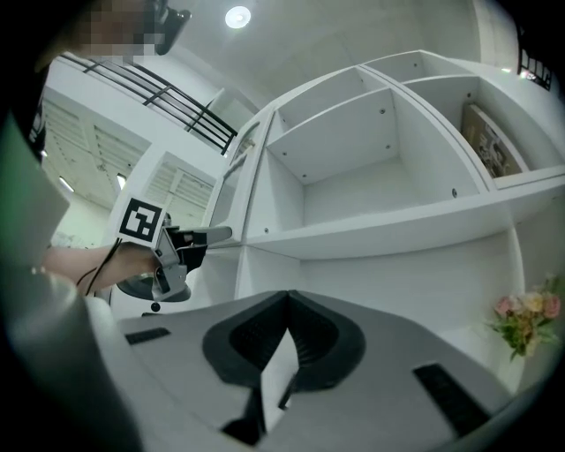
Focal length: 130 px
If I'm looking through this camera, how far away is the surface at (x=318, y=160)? Estimated at 0.430 metres.
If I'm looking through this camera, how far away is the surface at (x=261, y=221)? Estimated at 0.336 metres.
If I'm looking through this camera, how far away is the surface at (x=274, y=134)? Estimated at 0.449 metres.
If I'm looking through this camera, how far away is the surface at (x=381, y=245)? Estimated at 0.223 metres.
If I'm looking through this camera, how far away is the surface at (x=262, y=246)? Estimated at 0.291 metres.
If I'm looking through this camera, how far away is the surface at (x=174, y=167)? Estimated at 1.600 metres.
